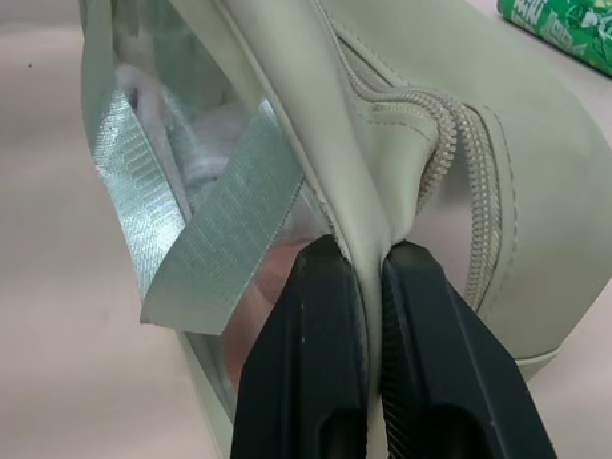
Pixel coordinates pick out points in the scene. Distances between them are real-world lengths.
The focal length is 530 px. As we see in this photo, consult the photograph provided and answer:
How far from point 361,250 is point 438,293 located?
0.046ft

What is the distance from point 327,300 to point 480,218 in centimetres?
4.2

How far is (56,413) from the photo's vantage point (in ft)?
0.645

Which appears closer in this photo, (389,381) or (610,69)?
(389,381)

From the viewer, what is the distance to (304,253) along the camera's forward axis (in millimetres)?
84

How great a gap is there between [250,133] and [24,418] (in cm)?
15.9

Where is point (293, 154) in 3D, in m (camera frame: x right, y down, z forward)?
(-0.002, -0.013, 0.092)

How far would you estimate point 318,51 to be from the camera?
0.311 feet

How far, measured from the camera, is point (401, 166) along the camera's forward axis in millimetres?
94

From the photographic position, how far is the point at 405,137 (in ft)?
0.317

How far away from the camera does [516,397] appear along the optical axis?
6.5 cm

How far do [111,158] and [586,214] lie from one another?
15.1 centimetres

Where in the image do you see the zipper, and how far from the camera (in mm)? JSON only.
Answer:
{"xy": [472, 161], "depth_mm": 98}

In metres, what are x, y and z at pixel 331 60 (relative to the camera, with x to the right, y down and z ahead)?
(0.005, -0.032, 0.096)

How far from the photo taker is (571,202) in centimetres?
10.8

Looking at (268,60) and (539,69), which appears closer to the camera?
(268,60)

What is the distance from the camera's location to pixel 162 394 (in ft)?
0.683

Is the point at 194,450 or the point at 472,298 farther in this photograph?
the point at 194,450
